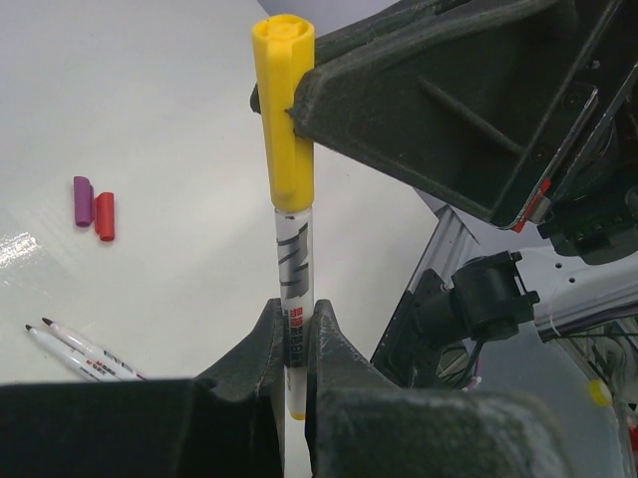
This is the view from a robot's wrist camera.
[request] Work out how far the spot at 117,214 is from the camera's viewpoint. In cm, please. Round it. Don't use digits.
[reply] thirty-three centimetres
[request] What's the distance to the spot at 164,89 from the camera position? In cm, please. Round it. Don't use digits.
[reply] forty-three centimetres
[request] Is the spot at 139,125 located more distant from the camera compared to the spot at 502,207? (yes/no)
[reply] yes
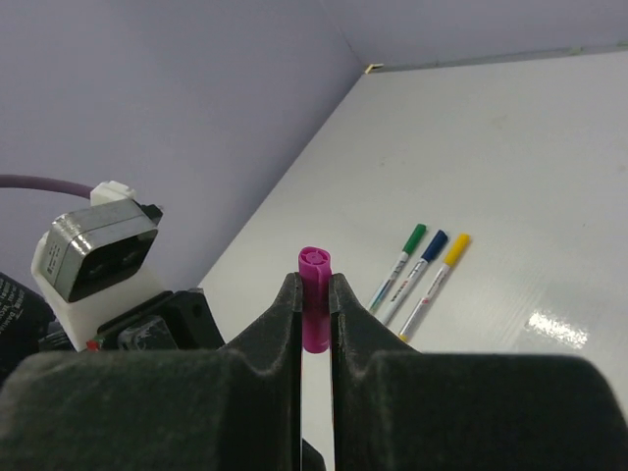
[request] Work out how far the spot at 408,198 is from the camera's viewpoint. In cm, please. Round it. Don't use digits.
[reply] fifty-three centimetres
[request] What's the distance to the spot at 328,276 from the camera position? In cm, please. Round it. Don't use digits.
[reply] fourteen centimetres
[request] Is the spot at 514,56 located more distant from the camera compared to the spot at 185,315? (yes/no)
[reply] yes
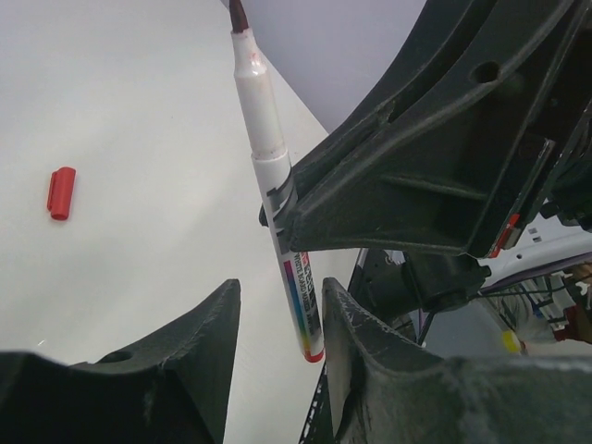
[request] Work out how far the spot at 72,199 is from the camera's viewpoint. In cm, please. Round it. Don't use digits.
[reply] twenty-seven centimetres
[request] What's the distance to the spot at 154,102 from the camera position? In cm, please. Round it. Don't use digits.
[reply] thirty-eight centimetres
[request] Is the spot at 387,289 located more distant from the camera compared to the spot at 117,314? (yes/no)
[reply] yes
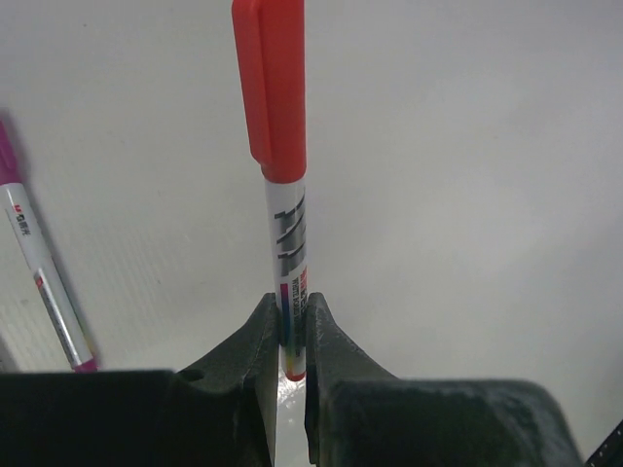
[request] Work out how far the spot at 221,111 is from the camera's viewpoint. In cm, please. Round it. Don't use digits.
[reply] twenty-three centimetres
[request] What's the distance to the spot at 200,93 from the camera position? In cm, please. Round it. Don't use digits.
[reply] twenty-two centimetres
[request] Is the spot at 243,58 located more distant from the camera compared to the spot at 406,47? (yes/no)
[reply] no
